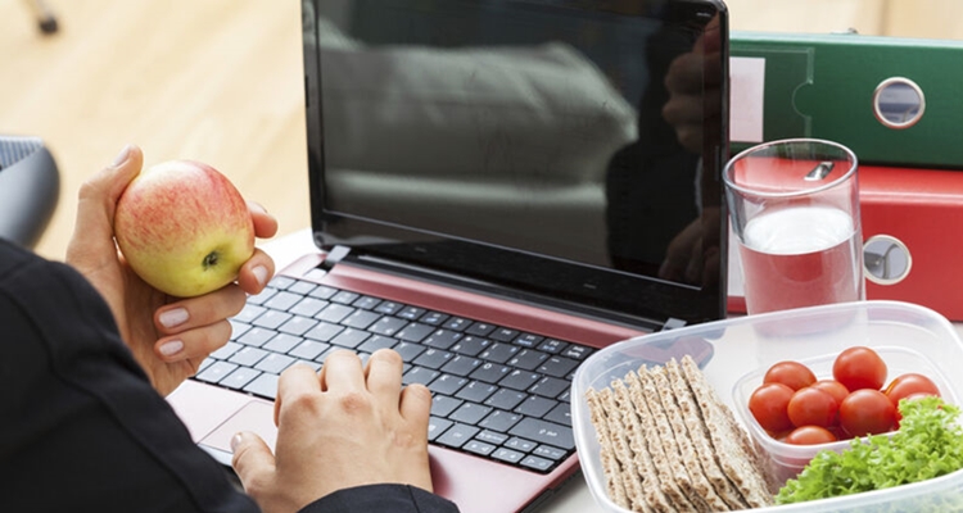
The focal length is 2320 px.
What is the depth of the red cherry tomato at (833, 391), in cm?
126.9
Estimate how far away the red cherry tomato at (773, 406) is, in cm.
127.0
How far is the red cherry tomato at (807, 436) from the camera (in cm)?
124.3
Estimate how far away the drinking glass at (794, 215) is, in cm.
135.1
